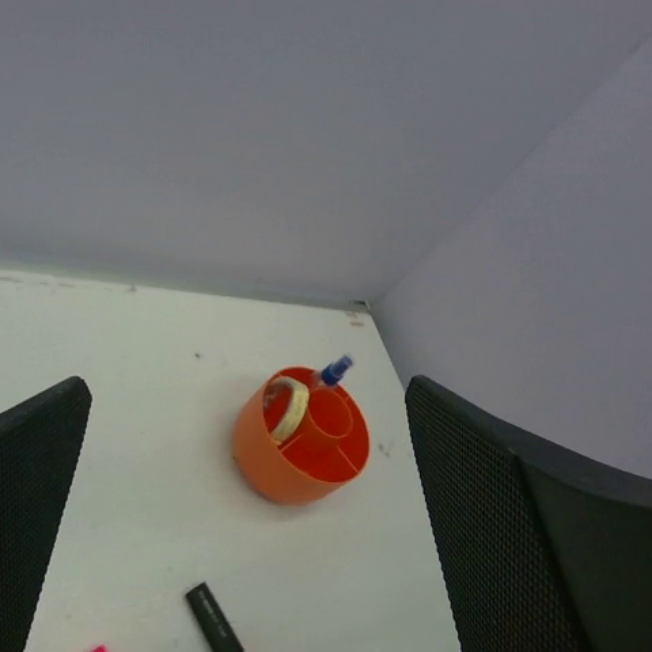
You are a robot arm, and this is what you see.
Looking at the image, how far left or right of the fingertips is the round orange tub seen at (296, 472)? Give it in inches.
1.4in to the right or so.
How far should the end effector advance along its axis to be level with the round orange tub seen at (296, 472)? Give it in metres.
Looks like 0.177m.
